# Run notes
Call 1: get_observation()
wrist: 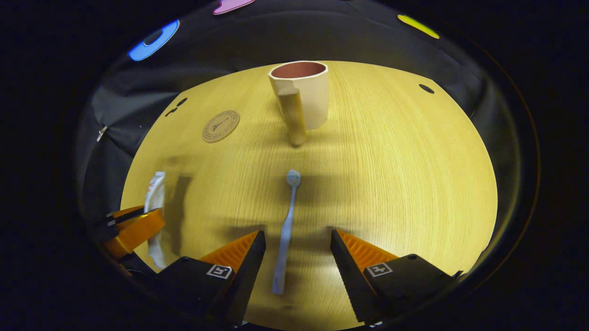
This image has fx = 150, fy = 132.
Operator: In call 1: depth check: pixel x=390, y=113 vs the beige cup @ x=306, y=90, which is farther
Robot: The farther one is pixel x=390, y=113.
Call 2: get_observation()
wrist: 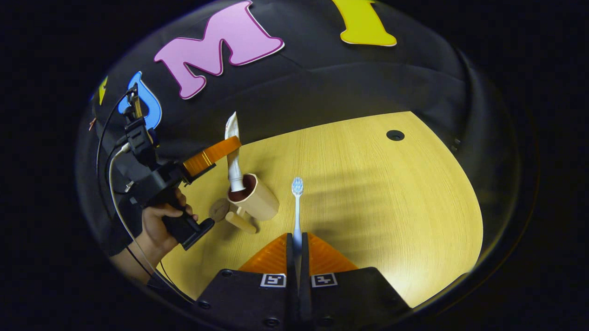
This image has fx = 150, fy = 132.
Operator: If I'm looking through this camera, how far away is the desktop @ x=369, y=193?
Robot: Maybe 27.1cm.
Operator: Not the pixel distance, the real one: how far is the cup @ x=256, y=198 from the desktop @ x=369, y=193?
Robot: Estimated: 22.1cm.
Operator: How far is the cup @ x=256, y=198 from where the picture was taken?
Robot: 26.8cm or so.
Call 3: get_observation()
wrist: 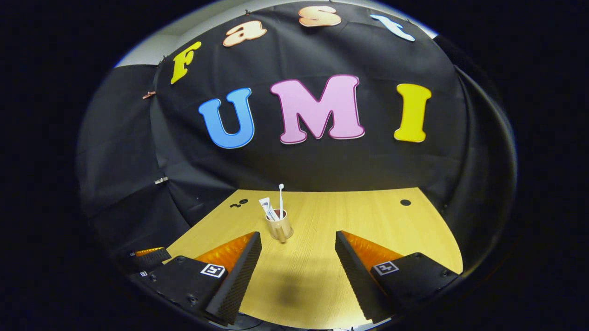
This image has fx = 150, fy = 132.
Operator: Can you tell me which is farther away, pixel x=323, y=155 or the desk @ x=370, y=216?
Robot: Pixel x=323, y=155 is farther.
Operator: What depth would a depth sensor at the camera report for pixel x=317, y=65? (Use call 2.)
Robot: Close to 30.9cm.
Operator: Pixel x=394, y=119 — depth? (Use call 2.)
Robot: I'd estimate 39.6cm.
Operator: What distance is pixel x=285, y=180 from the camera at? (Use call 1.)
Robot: I'd estimate 19.1cm.
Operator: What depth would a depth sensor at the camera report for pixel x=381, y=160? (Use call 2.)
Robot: 31.5cm or so.
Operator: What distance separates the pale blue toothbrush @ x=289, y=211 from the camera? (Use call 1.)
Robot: Depth: 16.8cm.
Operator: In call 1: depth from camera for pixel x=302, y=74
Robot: Pixel x=302, y=74 sits about 19.4cm away.
